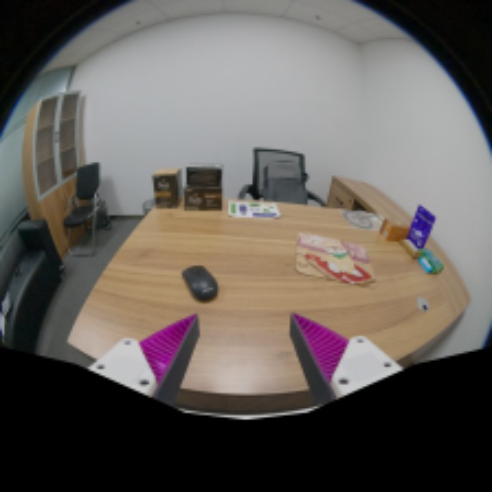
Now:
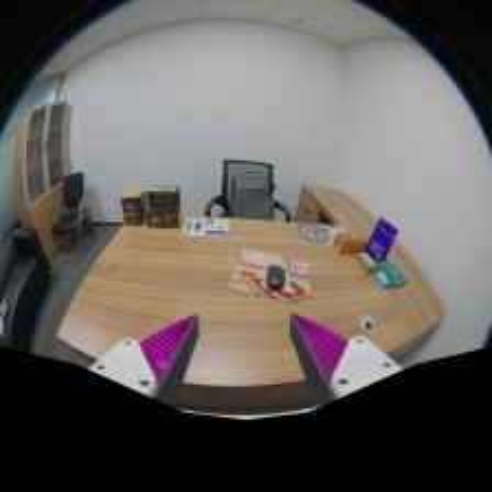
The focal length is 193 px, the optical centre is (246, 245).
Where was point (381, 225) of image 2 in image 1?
[420, 212]
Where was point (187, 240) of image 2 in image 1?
[235, 222]
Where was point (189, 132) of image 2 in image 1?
[214, 121]
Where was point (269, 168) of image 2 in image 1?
[299, 157]
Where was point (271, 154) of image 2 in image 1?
[295, 145]
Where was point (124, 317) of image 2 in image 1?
[167, 313]
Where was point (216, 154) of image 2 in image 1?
[242, 144]
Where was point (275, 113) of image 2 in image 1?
[301, 104]
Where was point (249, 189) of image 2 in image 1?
[282, 178]
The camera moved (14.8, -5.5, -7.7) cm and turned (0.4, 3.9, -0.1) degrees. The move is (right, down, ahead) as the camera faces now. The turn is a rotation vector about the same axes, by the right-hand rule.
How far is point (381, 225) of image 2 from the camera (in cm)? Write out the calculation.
Match in image 1: (420, 212)
Lens distortion: too large to triangulate
Depth ≈ 73.9 cm
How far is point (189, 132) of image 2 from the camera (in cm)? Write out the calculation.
Match in image 1: (214, 121)
Lens distortion: too large to triangulate
Depth ≈ 157.2 cm
